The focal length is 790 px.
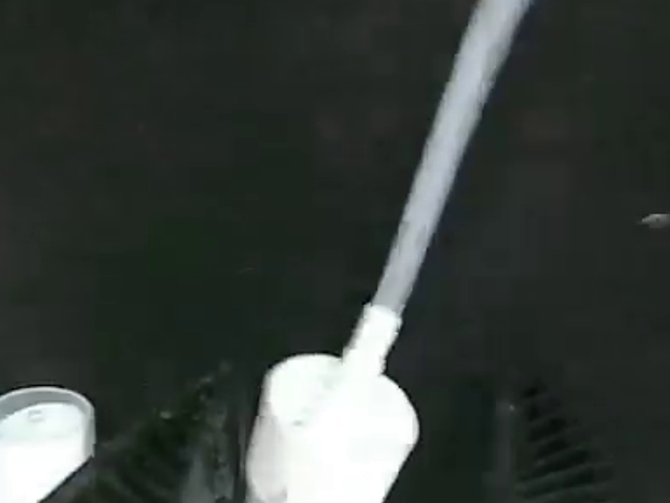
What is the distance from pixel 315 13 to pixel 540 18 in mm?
29

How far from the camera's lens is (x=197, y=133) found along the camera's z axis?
0.366 feet

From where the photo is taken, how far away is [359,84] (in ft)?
0.359

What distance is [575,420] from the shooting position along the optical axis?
11.4cm

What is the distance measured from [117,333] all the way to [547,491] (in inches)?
2.69

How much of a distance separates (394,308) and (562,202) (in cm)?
2.9

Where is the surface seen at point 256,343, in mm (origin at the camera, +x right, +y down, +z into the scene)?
(-13, 15, 125)

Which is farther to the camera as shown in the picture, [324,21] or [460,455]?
[460,455]

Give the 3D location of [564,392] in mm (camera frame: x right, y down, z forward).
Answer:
(37, 23, 129)

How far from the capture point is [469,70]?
109mm

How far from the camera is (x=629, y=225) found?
11.8cm

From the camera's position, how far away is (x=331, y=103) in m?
0.110

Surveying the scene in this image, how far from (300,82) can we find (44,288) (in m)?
0.051

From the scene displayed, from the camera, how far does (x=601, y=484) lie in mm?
102

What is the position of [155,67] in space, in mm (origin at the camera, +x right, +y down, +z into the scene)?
(-24, -25, 108)

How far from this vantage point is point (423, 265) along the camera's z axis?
120 millimetres

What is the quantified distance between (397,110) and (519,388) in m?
0.047

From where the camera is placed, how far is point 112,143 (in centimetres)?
11.2

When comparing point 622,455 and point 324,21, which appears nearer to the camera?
point 324,21

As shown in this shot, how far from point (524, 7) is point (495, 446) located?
0.059 meters
